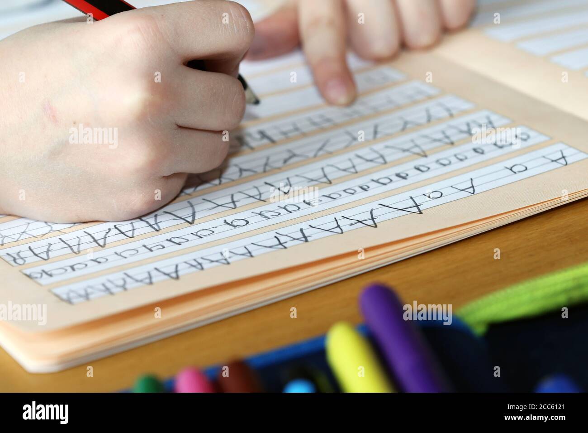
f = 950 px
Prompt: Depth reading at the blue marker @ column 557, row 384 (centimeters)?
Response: 26.8

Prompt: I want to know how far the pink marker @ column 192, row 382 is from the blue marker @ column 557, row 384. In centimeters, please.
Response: 10.4

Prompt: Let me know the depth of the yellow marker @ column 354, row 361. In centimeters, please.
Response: 28.1

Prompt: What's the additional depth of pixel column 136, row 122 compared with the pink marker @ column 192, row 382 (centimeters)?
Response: 11.2

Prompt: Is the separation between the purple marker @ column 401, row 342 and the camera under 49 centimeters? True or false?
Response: true

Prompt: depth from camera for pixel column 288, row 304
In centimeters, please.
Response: 35.1

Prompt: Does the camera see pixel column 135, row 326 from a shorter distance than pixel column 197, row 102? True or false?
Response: true

